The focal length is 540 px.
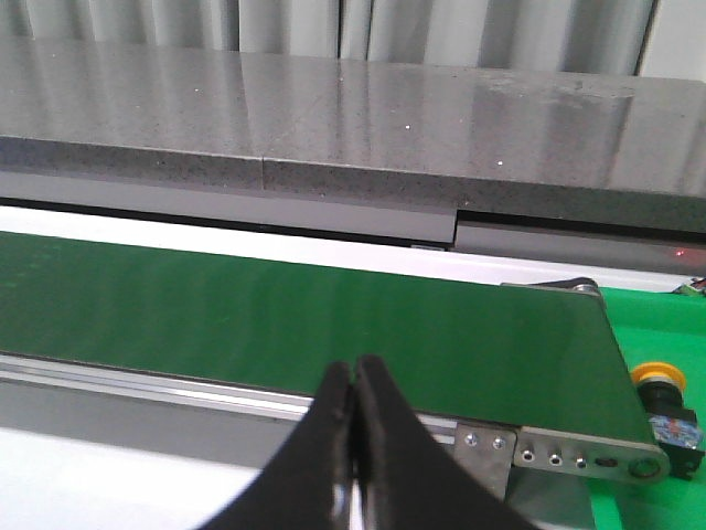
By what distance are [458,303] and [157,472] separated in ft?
0.785

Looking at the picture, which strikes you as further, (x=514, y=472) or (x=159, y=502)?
(x=514, y=472)

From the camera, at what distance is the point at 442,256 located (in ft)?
2.008

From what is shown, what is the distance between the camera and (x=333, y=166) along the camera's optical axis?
1.935ft

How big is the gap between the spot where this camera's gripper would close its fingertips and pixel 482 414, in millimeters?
220

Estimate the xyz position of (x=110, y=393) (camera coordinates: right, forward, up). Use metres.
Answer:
(-0.154, 0.354, -0.091)

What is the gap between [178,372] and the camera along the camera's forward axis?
338 millimetres

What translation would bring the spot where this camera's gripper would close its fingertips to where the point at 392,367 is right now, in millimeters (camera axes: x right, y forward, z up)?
(24, 231, -42)

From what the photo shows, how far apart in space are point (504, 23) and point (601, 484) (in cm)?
102.7

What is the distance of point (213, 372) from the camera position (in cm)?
33.9

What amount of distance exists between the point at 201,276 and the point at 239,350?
0.099 meters

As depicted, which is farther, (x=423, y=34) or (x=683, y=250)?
(x=423, y=34)

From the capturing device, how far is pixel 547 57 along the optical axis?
43.97 inches

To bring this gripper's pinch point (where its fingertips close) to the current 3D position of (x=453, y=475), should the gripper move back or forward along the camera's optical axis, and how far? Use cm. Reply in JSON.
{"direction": "back", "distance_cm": 4.5}

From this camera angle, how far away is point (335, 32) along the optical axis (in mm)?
1161

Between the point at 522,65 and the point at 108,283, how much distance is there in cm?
101.0

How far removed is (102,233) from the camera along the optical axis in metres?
0.637

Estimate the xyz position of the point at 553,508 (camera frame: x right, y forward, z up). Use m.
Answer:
(0.128, 0.344, -0.161)

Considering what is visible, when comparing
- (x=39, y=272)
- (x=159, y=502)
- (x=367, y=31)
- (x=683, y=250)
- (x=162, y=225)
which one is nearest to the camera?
(x=159, y=502)

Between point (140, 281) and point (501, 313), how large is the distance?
27.7cm

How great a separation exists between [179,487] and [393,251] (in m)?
0.347

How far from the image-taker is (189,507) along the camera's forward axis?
1.105 feet

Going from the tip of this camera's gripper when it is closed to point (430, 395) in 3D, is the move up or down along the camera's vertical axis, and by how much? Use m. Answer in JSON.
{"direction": "down", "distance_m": 0.054}

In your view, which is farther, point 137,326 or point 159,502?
point 137,326

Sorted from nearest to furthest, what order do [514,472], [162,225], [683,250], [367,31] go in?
[514,472]
[683,250]
[162,225]
[367,31]

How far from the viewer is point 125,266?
0.444 metres

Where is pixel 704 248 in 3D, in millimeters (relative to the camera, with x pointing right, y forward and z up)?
(377, 582, 3)
